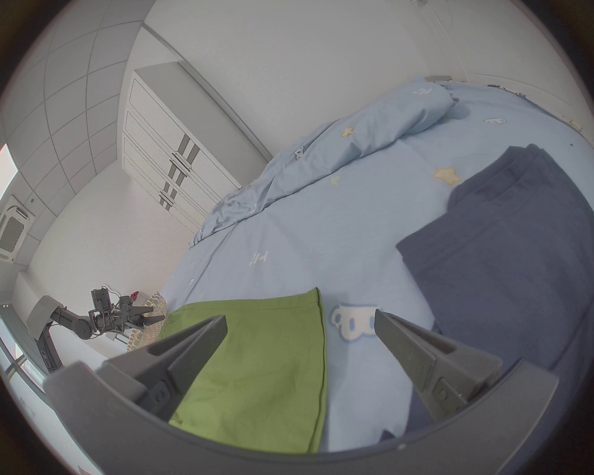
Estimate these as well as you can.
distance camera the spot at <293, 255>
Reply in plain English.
The camera is 9.8 inches from the spot at <293, 255>.
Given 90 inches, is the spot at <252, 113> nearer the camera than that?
Yes
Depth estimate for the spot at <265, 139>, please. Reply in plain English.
That's 53.7 inches.
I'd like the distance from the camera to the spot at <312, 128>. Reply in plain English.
Around 46.0 inches.
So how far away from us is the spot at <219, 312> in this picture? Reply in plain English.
9.7 inches, roughly.
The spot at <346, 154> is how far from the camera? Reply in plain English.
I'd say 13.4 inches.
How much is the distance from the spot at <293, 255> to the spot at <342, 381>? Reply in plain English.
Best guess: 7.0 inches.
